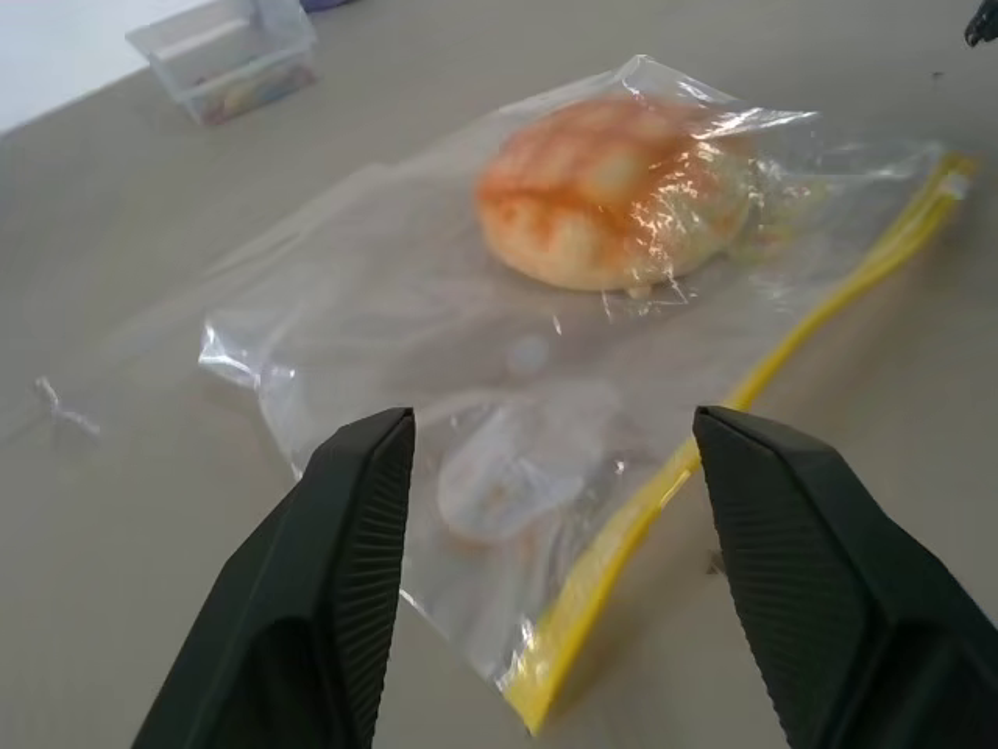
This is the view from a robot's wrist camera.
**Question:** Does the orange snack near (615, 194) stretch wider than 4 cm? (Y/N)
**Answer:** Y

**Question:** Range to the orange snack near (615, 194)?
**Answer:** approximately 19.3 cm

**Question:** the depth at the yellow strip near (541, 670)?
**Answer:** approximately 11.8 cm

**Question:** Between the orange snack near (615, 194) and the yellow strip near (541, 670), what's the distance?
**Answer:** approximately 13.9 cm

